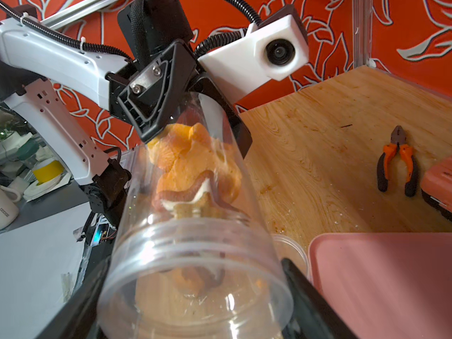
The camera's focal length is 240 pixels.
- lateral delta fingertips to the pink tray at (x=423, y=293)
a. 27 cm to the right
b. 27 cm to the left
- a
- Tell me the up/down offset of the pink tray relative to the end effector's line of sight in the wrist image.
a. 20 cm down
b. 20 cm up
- a
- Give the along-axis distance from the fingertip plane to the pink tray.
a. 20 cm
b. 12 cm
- b
